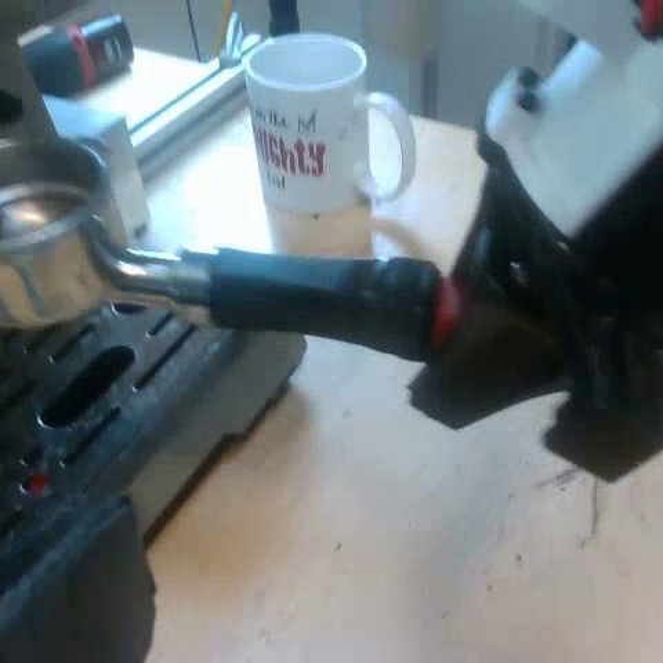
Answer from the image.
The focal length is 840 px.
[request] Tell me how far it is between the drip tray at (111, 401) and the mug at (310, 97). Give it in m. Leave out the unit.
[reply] 0.244
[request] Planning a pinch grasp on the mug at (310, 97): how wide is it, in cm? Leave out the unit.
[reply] 10.4
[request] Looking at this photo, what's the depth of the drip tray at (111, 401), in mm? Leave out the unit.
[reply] 385
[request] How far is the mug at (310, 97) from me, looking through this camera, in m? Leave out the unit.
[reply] 0.529
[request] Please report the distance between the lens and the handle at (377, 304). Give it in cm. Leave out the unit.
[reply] 25.6
